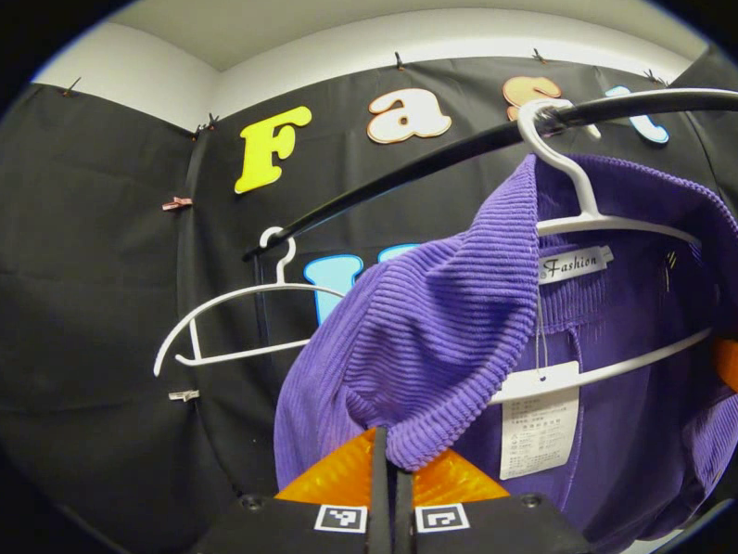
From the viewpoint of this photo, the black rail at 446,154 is 0.200 m away.
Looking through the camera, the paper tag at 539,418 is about 0.136 m away.
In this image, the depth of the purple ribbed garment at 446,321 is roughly 0.112 m.
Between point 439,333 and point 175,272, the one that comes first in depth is point 439,333.
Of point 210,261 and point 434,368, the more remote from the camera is point 210,261.
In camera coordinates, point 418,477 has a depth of 0.084 m.
